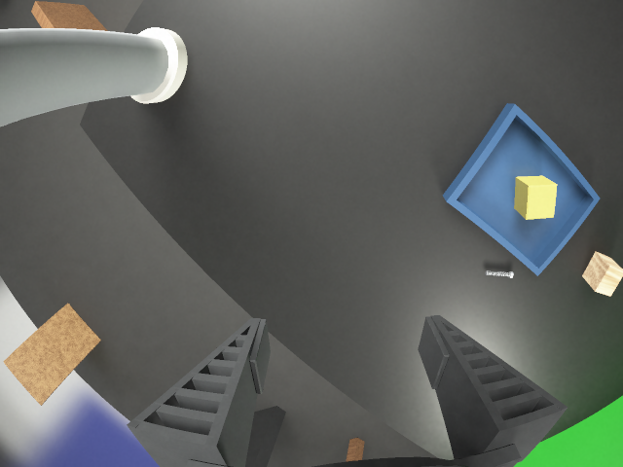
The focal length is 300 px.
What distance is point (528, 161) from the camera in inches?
9.17

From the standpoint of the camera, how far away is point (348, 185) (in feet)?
0.96

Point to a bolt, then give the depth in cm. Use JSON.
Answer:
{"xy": [499, 273], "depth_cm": 28.6}

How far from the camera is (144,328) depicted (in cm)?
168.9

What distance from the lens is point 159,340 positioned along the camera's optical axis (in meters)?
1.70

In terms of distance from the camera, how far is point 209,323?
4.844 ft

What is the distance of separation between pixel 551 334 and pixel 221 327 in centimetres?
146.0

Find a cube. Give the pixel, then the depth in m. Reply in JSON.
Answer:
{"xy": [603, 273], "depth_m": 0.224}

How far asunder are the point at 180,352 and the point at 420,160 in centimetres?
191.3

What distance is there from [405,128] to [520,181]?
123 millimetres

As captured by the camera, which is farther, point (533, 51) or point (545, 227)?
point (545, 227)

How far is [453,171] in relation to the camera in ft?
0.85

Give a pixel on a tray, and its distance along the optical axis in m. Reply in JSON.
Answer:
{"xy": [498, 189], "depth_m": 0.252}

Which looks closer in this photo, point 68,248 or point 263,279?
point 263,279

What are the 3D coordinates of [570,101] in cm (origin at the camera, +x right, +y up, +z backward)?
(25.9, 13.2, -19.5)

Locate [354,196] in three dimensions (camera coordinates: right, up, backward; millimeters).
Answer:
(43, 38, -295)

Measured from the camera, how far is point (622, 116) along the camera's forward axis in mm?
177

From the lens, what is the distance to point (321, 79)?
25.2cm

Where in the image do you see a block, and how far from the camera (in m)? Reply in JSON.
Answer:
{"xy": [534, 197], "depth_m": 0.216}

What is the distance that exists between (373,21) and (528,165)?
0.663 ft

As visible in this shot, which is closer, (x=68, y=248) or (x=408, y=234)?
(x=408, y=234)
